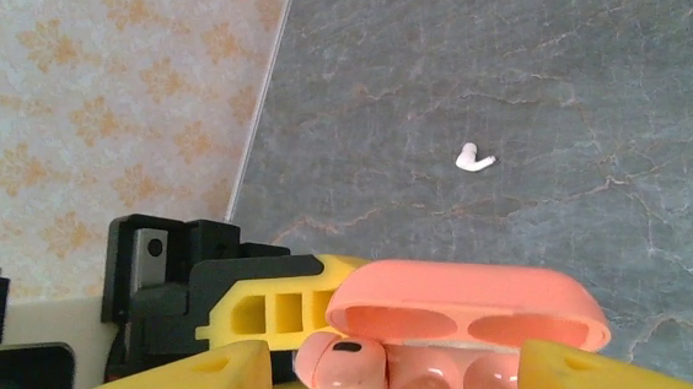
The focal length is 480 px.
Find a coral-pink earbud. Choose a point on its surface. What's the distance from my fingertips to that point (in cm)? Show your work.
Where the fingertips would meet: pixel (395, 361), depth: about 9.3 cm
Coral-pink earbud: pixel (334, 366), depth: about 10.3 cm
Ahead = object depth - fingertip depth = 10.3 - 9.3 = 1.0 cm
Right of the fingertips: about -1.3 cm
Down from the fingertips: about 0.5 cm
Distance = sqrt(ahead^2 + right^2 + down^2) = sqrt(1.0^2 + (-1.3)^2 + 0.5^2) = 1.7 cm
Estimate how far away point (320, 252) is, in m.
0.510
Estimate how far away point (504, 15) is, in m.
0.404
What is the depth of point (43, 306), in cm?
14.8
